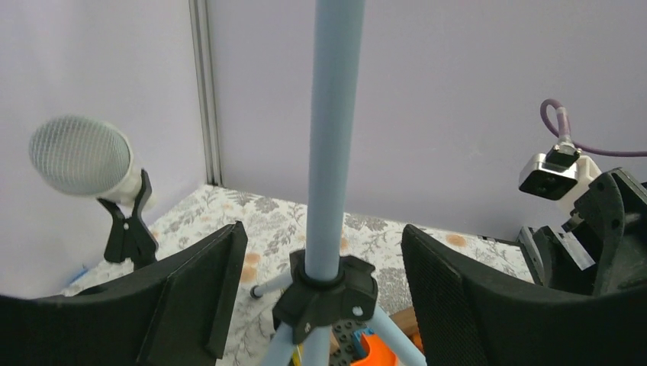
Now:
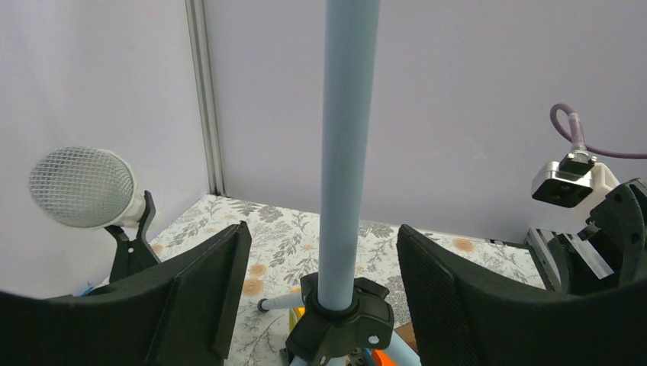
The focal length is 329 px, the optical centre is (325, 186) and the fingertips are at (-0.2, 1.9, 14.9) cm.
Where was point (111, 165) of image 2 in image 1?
[109, 137]
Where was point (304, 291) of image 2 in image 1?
[293, 264]
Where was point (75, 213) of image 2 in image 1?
[72, 179]
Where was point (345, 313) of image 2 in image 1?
[330, 284]
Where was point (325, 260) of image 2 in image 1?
[311, 237]
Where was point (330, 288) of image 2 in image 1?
[316, 260]
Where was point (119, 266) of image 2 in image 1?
[114, 243]
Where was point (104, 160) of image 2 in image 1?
[103, 131]
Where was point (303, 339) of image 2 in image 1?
[288, 306]
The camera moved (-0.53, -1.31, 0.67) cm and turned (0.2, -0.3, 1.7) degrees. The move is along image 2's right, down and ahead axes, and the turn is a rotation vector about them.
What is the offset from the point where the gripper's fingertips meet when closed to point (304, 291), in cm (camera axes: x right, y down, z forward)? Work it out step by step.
Match in image 1: (293, 264)
Lens distortion: small
Corrected for the turn = (293, 264) rotated by (-0.2, 0.3, -1.7) degrees = (297, 266)
Shift in y = 266 − 291 = -25 px
Pixels from centre = 266 − 186 = 80 px
Depth = (focal length × move down − pixels from centre × move ahead) / shift = (329 × (-1.31) − 80 × 0.67) / (-25) = (-430.99 − 53.6) / (-25) = -484.59 / (-25) = 19.4 cm
Right of the camera = (x − centre x) × depth / focal length = (304 − 325) × 19.4 / 329 = -1.2 cm
Down from the camera = (y − centre y) × depth / focal length = (291 − 186) × 19.4 / 329 = 6.2 cm
Offset = (right, down, depth) − fingertips = (-1.2, 6.2, 19.4) − (-0.2, 1.9, 14.9) = (-1.0, 4.3, 4.5) cm
If I closed now, would that point be between the fingertips? no
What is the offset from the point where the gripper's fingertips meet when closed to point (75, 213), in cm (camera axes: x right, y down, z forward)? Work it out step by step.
Match in image 1: (72, 179)
Lens distortion: small
Corrected for the turn = (72, 179) rotated by (-0.2, 0.3, -1.7) degrees = (75, 188)
Shift in y = 188 − 213 = -25 px
Pixels from centre = 188 − 186 = 2 px
Depth = (focal length × move down − pixels from centre × move ahead) / shift = (329 × (-1.31) − 2 × 0.67) / (-25) = (-430.99 − 1.34) / (-25) = -432.33 / (-25) = 17.3 cm
Right of the camera ≈ -13.3 cm
Down from the camera ≈ 1.4 cm
Offset = (right, down, depth) − fingertips = (-13.3, 1.4, 17.3) − (-0.2, 1.9, 14.9) = (-13.1, -0.5, 2.4) cm
If I closed now, would that point be between the fingertips? no
